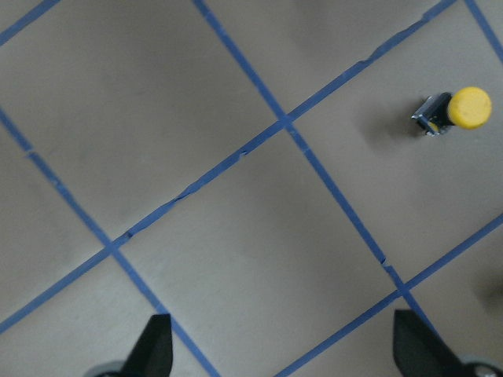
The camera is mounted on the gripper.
[INFO] sideways alignment to the yellow button (cm; count left as positive): -18.6
[INFO] approach-axis distance from the jaw tips to the yellow button (cm): 19.0
[INFO] the yellow button height off gripper centerline, wrist view (cm; use signs: + is up): 11.0
